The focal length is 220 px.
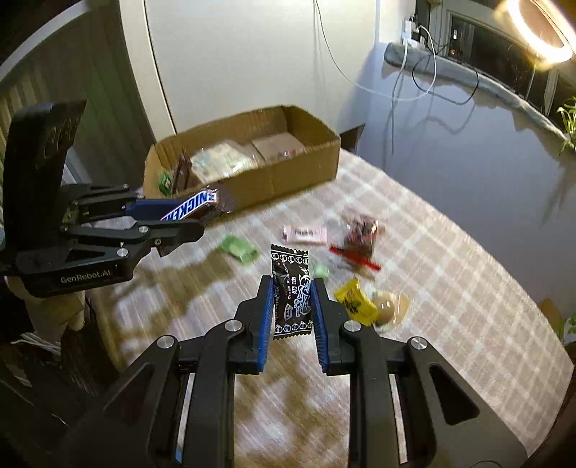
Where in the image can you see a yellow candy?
(356, 302)

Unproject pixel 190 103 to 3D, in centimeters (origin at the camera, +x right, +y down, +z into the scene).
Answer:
(-17.6, -22.2, 32.2)

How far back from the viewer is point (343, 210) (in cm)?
27.5

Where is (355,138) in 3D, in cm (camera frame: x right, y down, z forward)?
(25.4, -34.6, 77.9)

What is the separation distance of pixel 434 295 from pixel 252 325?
0.209 m

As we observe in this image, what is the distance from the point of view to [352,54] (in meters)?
0.468

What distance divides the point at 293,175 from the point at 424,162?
0.579 metres

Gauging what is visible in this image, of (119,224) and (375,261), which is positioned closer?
(375,261)

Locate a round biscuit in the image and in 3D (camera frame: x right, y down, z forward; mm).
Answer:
[385, 304], at (89, 71, 183)

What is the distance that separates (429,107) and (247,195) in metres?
0.613

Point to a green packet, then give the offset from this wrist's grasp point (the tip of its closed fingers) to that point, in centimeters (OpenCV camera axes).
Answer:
(239, 248), offset (-5.5, -1.4, 10.9)

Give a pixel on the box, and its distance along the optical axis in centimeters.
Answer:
(288, 176), 27.0 centimeters

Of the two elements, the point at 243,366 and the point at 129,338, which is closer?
the point at 243,366

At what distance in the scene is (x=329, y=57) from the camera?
436mm

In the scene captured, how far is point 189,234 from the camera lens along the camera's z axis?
0.153m

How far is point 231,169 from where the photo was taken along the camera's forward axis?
0.870ft

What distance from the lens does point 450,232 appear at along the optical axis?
242 mm

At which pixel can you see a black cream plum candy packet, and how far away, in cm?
[292, 292], 11.7 cm

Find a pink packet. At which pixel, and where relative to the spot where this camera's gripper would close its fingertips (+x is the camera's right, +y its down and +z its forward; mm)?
[306, 236], offset (18, -27, 120)

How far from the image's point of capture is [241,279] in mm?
220

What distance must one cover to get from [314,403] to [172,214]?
19.5 centimetres

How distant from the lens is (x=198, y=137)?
0.337 meters

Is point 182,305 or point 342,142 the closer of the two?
point 182,305
